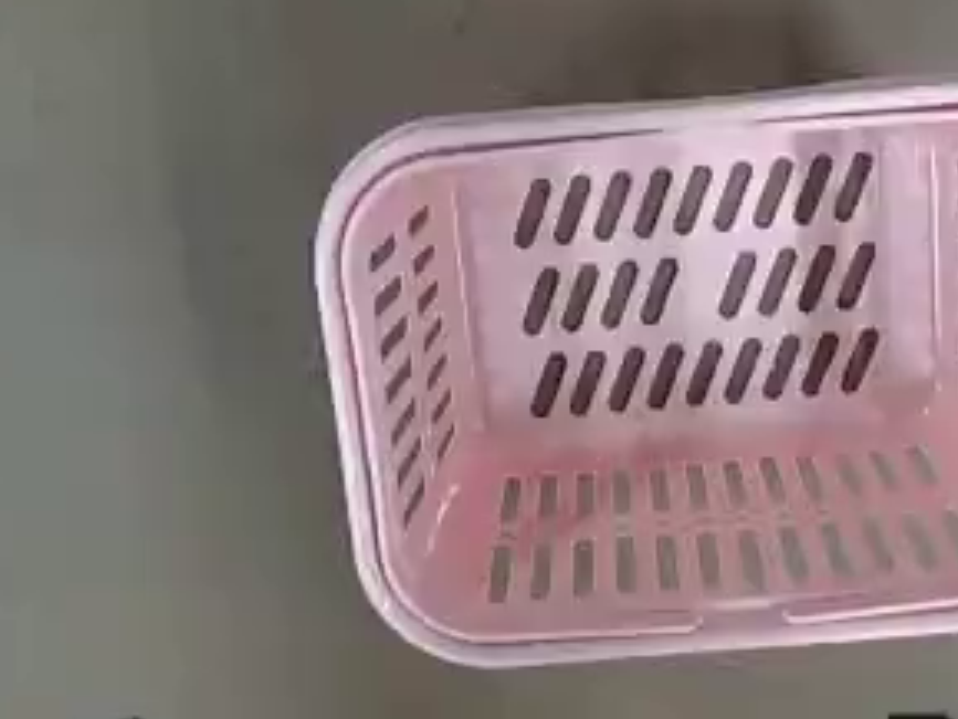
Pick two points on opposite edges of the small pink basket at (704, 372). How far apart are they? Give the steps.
Physical size ≈ 19.8 cm
Edge pixels: (709, 103), (749, 645)
Size in the image = √((749 - 709)² + (645 - 103)²) = 543 px
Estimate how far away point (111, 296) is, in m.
0.600
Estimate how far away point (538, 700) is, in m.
0.643
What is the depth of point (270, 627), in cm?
63.7
